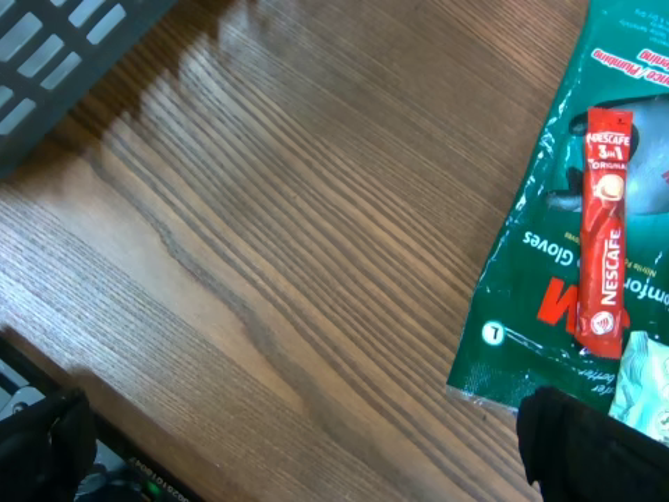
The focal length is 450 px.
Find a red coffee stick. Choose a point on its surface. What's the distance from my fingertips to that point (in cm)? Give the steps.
Where the fingertips would meet: pixel (309, 412), depth: about 9.5 cm
Red coffee stick: pixel (608, 140), depth: about 28.1 cm
Forward = object depth - fingertip depth = 28.1 - 9.5 = 18.6 cm
Right of the fingertips: about 18.6 cm
Down from the fingertips: about -10.4 cm
Distance = sqrt(forward^2 + right^2 + down^2) = sqrt(18.6^2 + 18.6^2 + (-10.4)^2) = 28.3 cm
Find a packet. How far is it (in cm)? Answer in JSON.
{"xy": [661, 64], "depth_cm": 28.6}
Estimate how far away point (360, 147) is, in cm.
30.2
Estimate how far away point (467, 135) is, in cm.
30.3
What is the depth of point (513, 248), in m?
0.285
